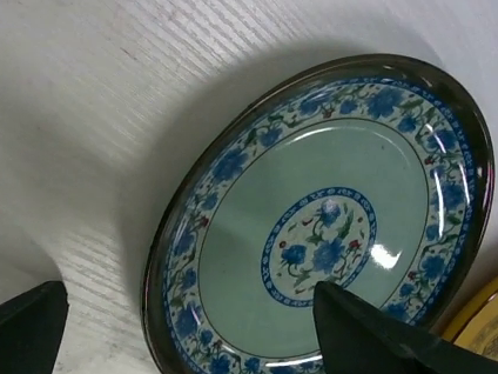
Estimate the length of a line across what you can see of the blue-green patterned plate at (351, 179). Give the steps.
True size ≈ 14.2 cm
Opposite edges: (154, 355), (478, 112)
Size in pixels = sqrt((478 - 154)^2 + (355 - 112)^2) = 405 px
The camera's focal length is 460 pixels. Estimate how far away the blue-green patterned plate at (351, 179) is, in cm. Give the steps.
Depth = focal length * true size / size in pixels = 460 * 14.2 / 405 = 16.1 cm
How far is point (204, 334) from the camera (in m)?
0.177
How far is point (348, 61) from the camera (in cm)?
13.7
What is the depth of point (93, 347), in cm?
16.7
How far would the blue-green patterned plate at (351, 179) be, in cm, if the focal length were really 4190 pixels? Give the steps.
Depth = focal length * true size / size in pixels = 4190 * 14.2 / 405 = 146.9 cm
